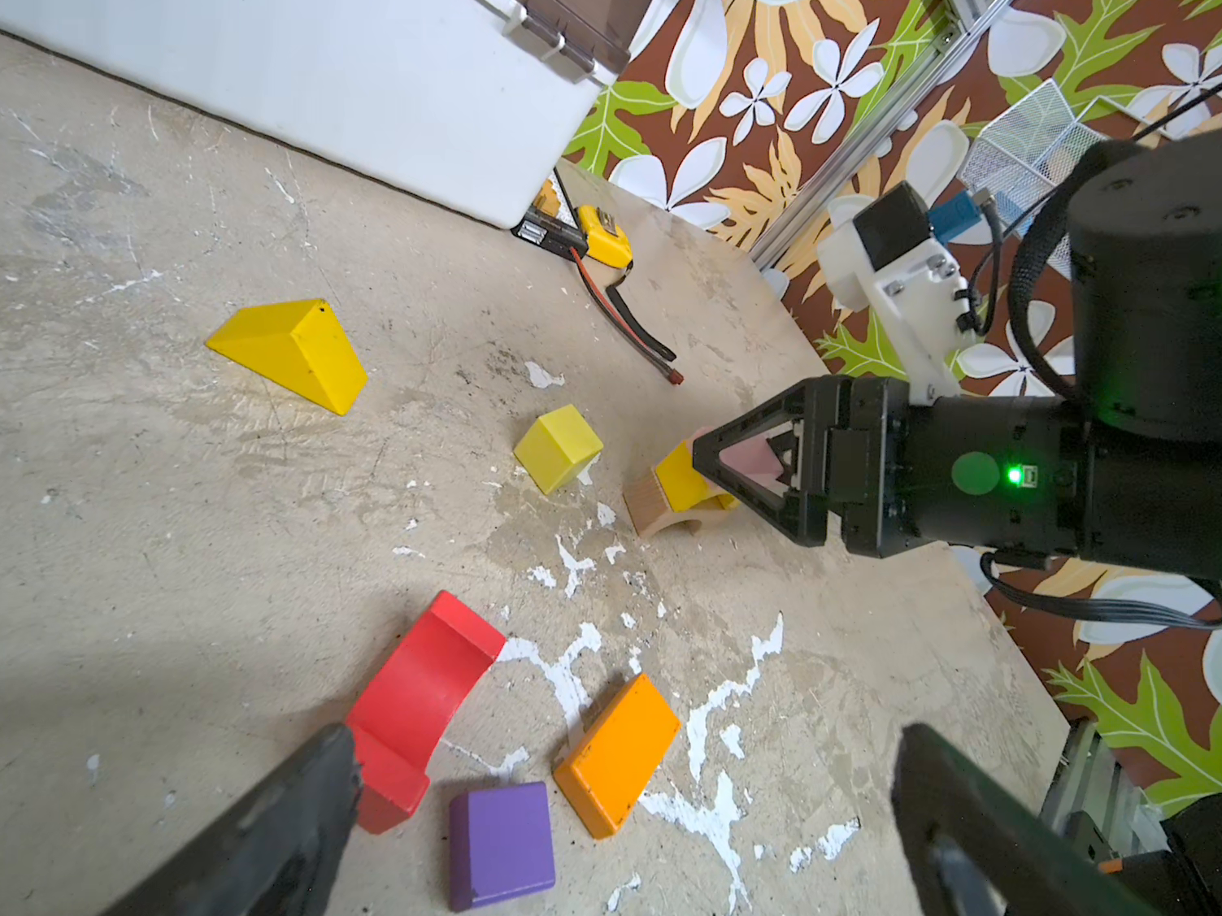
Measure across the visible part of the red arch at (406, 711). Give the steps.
Real size ≈ 3.0 cm
Opposite edges: (365, 689), (444, 731)
Apparent size = √((444 − 365)² + (731 − 689)²) = 89 px
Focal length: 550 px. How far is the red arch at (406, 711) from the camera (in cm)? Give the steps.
Distance from the camera = focal length × real size ÷ apparent size = 550 × 3.0 ÷ 89 = 18.5 cm
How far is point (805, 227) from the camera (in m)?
0.90
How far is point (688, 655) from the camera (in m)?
0.30
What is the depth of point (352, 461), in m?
0.24
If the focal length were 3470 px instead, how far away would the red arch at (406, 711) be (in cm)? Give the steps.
Distance from the camera = focal length × real size ÷ apparent size = 3470 × 3.0 ÷ 89 = 117.0 cm
